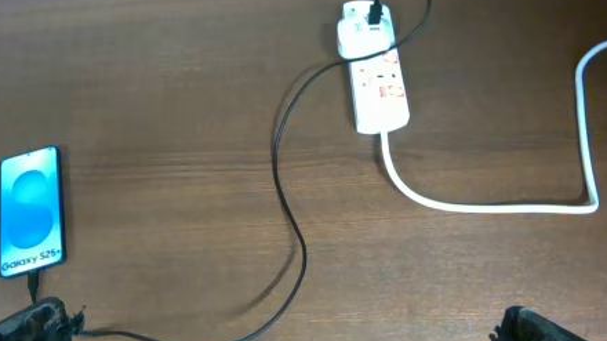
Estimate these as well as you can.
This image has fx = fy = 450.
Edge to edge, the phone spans 3.1 inches.
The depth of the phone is 21.1 inches.
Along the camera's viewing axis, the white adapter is 22.9 inches out.
